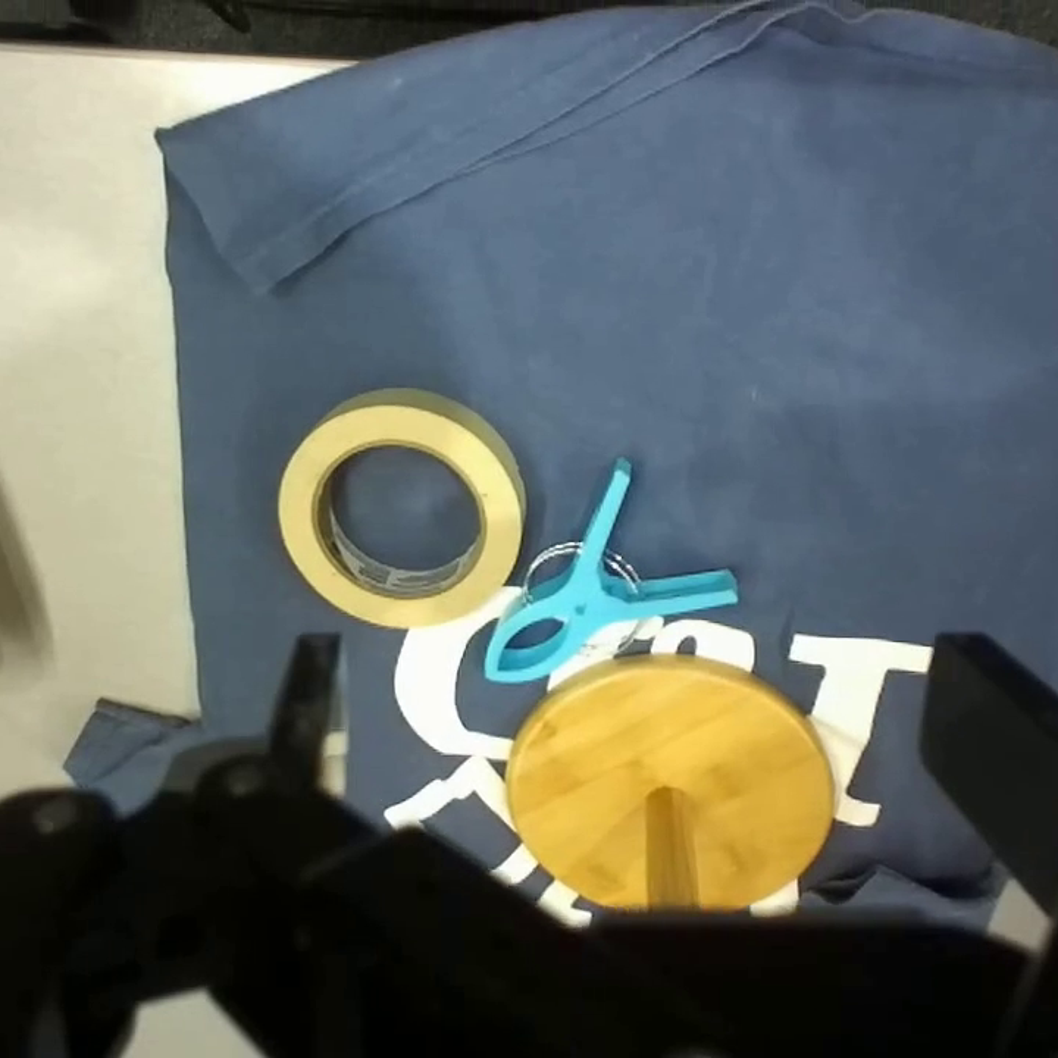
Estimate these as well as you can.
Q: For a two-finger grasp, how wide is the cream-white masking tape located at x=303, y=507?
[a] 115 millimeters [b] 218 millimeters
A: [a]
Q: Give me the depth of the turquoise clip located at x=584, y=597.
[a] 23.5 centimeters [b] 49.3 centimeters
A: [b]
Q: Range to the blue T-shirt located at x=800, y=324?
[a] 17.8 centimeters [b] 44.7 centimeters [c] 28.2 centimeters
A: [b]
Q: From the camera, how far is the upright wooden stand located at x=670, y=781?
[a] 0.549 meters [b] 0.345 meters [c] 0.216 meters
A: [a]
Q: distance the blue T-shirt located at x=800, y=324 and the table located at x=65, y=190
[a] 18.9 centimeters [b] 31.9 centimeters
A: [b]
